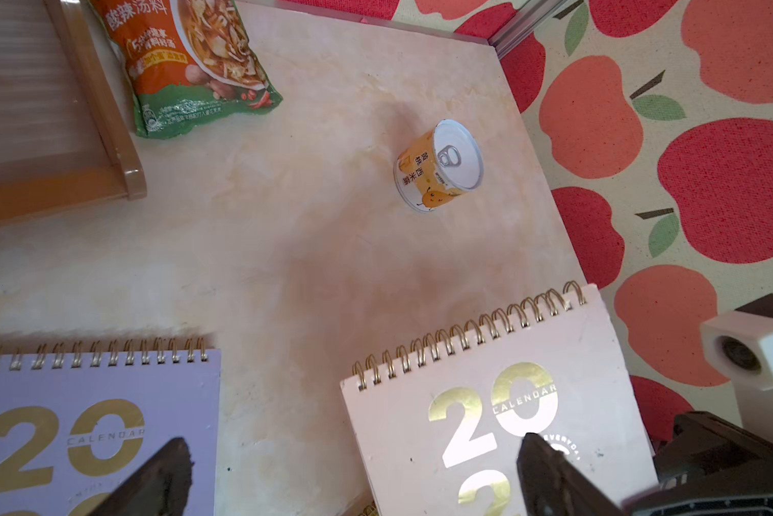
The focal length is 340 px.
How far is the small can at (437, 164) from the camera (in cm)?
35.9
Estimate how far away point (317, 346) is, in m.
0.284
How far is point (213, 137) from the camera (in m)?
0.282
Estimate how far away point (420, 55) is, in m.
0.470
